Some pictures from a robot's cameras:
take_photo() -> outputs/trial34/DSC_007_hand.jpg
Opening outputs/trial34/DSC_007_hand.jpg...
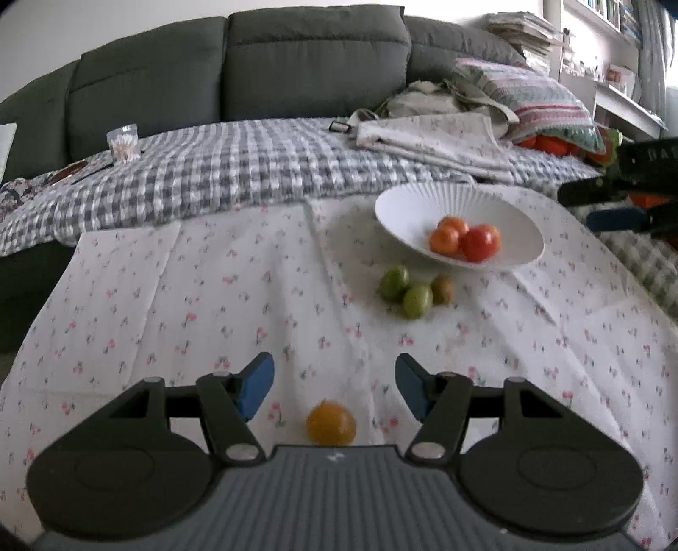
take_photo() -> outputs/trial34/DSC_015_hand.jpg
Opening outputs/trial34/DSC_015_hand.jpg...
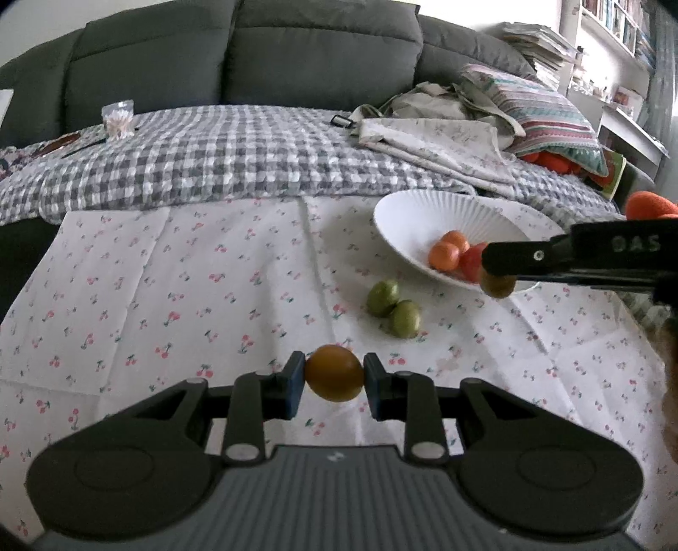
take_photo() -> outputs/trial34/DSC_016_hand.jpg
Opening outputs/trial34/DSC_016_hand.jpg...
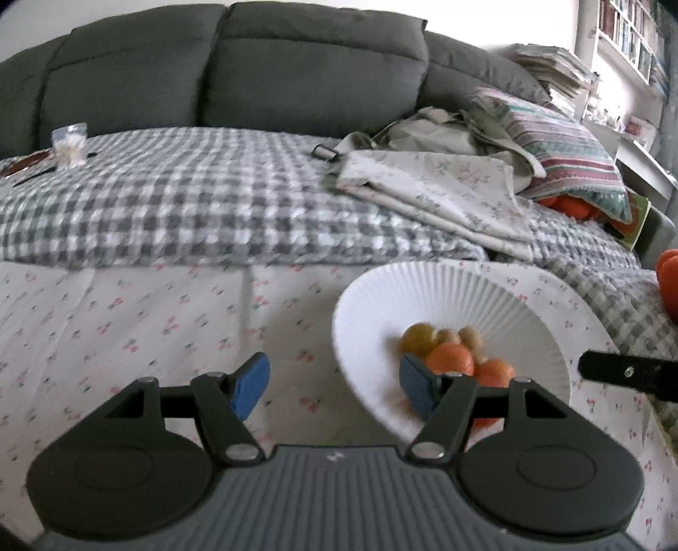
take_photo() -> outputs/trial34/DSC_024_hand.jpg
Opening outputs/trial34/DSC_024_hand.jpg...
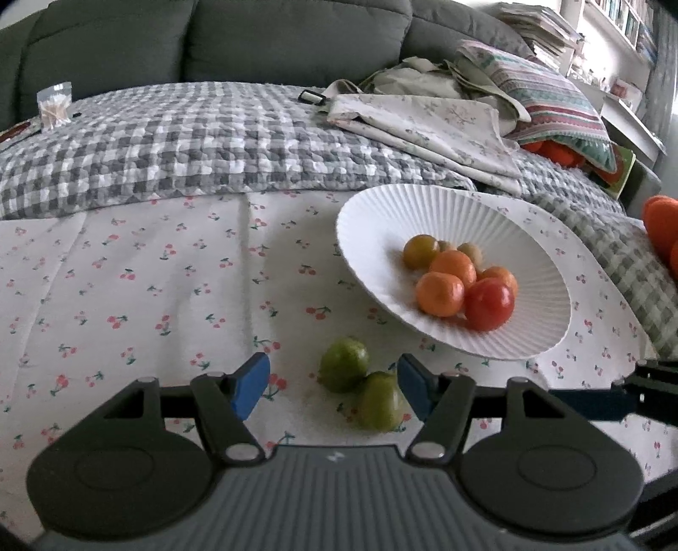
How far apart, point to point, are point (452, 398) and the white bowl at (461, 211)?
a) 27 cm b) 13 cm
a)
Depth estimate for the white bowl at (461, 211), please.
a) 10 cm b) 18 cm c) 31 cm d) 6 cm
c)
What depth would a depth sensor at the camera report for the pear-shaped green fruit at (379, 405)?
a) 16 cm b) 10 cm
a)
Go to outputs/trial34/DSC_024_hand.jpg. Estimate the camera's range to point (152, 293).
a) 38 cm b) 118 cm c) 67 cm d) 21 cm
d)
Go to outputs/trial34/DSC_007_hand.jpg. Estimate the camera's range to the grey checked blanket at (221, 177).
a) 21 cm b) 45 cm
b)
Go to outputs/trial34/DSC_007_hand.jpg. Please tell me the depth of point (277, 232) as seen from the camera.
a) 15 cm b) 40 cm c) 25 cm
b)
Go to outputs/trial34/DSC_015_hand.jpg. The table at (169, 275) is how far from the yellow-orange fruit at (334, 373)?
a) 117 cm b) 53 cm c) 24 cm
c)
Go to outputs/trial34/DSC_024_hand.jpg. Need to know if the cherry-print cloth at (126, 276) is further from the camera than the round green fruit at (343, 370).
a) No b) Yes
b)
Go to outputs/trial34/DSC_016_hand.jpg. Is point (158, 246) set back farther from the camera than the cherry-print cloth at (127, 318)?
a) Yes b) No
a)
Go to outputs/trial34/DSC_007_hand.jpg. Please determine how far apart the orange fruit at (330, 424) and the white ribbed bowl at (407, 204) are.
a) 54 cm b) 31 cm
b)
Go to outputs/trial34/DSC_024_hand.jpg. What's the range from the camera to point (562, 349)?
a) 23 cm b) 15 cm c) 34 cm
a)
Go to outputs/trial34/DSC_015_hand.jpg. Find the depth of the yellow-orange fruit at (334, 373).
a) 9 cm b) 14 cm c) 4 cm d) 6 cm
b)
